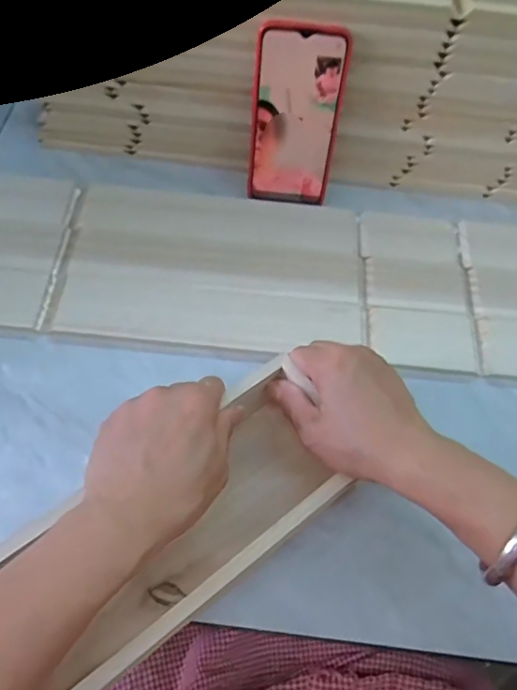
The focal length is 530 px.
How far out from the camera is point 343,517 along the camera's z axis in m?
0.392

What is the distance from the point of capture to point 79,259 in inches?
19.47

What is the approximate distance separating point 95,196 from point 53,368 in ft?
0.626

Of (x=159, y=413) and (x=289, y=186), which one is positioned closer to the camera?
(x=159, y=413)

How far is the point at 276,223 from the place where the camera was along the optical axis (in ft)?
1.739

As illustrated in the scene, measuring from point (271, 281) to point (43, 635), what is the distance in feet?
1.126

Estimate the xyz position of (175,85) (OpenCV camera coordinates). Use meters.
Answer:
(-0.075, -0.235, 0.483)

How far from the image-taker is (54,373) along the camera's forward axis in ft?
1.445

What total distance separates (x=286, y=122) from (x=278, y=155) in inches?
1.28

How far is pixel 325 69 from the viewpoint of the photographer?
0.446 m

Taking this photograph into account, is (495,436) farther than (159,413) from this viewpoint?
Yes

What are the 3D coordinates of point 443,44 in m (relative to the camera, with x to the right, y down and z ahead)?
(0.152, -0.247, 0.439)

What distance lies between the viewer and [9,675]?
0.734ft

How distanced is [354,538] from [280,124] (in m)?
0.359

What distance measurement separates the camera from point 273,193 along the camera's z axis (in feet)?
1.753

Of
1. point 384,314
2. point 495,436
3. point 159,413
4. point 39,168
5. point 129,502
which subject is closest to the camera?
point 129,502

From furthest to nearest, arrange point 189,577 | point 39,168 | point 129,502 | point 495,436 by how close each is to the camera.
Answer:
point 39,168 > point 495,436 > point 189,577 > point 129,502

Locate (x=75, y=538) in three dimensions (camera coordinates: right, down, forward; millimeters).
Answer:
(-91, 96, 266)

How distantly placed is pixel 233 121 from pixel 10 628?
43.2cm

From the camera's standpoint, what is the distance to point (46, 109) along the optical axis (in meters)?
0.533

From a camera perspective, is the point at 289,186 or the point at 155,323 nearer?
the point at 155,323

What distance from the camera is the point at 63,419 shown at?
0.426 meters

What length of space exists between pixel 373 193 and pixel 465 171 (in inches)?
3.70
